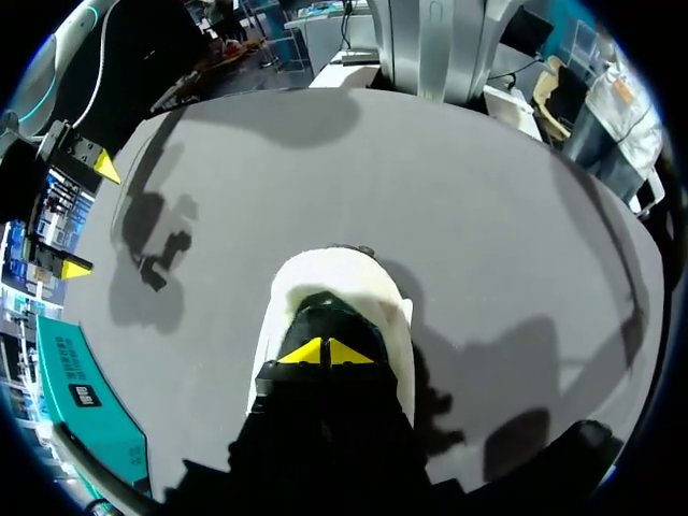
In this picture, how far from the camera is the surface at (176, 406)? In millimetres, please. 176
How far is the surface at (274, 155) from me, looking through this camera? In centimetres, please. 25.4
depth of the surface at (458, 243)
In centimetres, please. 18.6
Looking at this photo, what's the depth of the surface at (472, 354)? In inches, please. 6.1
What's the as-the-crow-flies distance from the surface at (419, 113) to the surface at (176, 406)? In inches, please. 18.8
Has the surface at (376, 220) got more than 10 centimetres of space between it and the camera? yes
